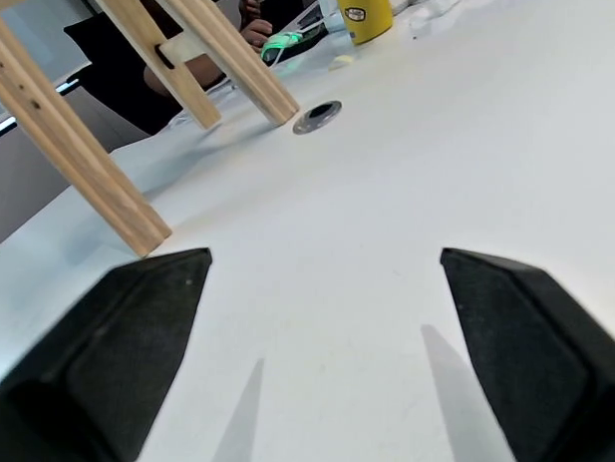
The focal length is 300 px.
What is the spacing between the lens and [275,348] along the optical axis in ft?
0.46

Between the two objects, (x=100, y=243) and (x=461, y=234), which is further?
(x=100, y=243)

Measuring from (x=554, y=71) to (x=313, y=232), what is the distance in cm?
18.7

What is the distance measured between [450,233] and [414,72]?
8.87 inches

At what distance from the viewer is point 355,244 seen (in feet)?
0.54

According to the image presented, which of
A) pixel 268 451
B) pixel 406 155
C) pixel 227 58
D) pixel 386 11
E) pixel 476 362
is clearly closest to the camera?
pixel 476 362

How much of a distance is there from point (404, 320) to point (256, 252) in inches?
4.36

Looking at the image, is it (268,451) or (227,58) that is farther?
(227,58)

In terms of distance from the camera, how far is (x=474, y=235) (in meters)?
0.14

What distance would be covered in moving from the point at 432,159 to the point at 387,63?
22.6cm

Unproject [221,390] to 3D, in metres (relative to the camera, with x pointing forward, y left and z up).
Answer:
(0.137, 0.040, -0.074)

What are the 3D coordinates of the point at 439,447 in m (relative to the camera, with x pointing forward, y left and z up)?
(0.087, -0.040, -0.065)

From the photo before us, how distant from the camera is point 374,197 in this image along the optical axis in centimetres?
18.7

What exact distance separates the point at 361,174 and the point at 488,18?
250mm

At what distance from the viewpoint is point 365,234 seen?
0.17 metres

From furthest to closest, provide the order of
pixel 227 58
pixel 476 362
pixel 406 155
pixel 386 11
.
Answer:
pixel 386 11
pixel 227 58
pixel 406 155
pixel 476 362

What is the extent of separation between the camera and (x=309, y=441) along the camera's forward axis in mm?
104

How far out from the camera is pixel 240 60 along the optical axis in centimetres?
34.3

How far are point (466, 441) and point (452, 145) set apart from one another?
0.528 feet

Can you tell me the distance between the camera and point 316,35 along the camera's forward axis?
2.279ft

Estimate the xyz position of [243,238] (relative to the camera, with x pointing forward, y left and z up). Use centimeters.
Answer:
(22.2, 4.7, -0.6)

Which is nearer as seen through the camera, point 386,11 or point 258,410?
point 258,410

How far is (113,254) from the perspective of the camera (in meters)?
0.32
